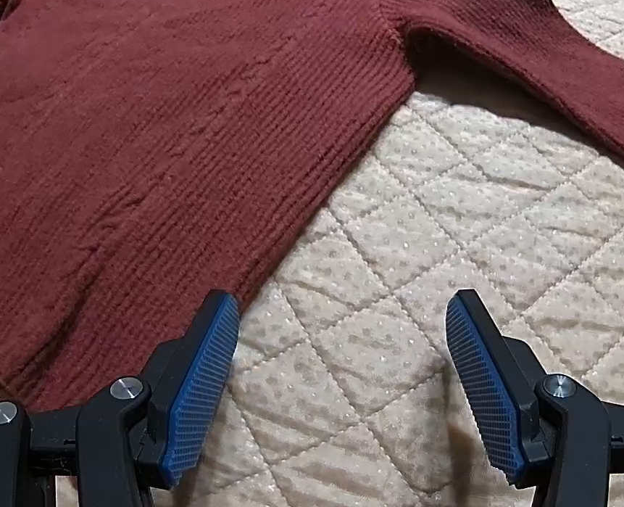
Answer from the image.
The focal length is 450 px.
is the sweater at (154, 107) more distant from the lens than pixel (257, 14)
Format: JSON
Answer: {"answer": false}
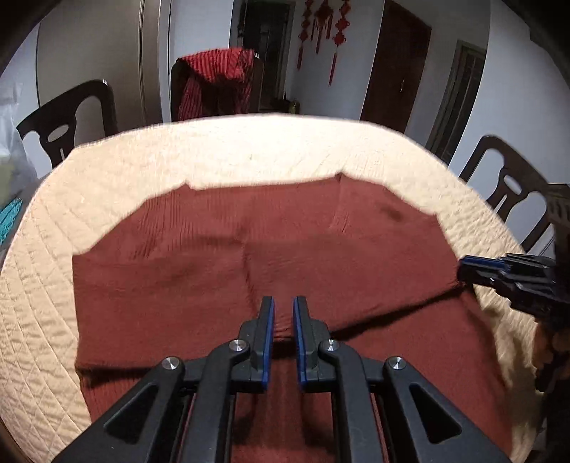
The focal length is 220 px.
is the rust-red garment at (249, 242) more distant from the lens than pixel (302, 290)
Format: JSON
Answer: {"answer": true}
